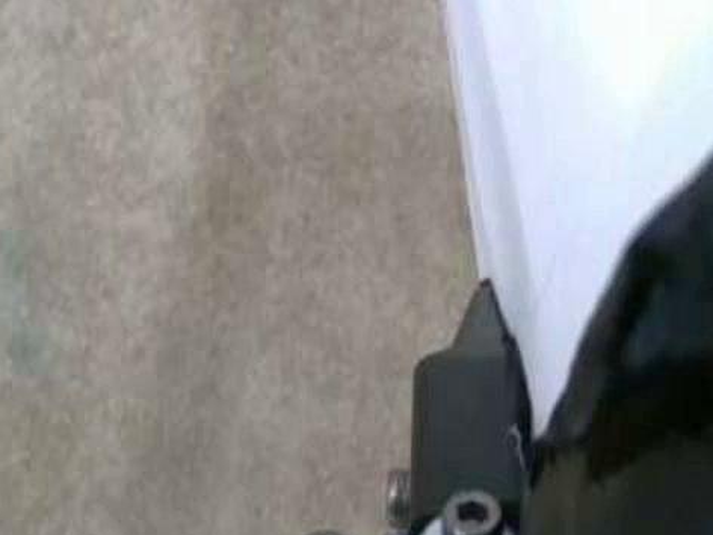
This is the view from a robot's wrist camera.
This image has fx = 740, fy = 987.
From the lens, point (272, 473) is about 42 centimeters away.
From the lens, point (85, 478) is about 39 centimeters away.
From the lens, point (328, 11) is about 54 centimeters away.
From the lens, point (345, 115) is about 51 centimeters away.
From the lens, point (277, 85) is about 51 centimeters away.
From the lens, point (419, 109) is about 53 centimeters away.
